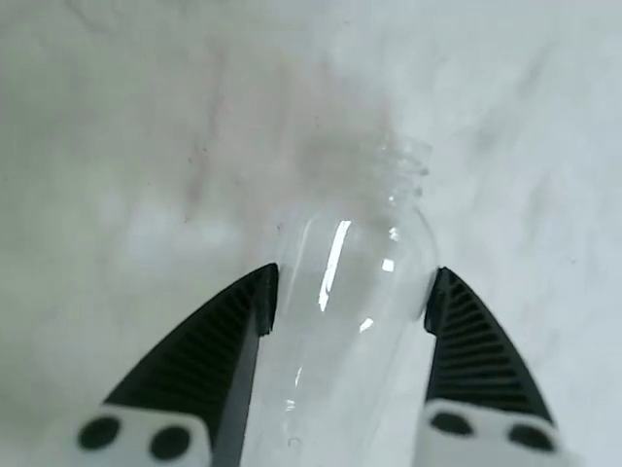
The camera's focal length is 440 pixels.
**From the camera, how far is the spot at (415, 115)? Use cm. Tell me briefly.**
12.5 cm, roughly.

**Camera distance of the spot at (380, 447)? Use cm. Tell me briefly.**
That's 17.8 cm.

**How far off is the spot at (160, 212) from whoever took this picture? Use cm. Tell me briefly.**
Roughly 13.8 cm.

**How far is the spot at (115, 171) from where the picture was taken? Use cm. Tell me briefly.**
Around 13.3 cm.

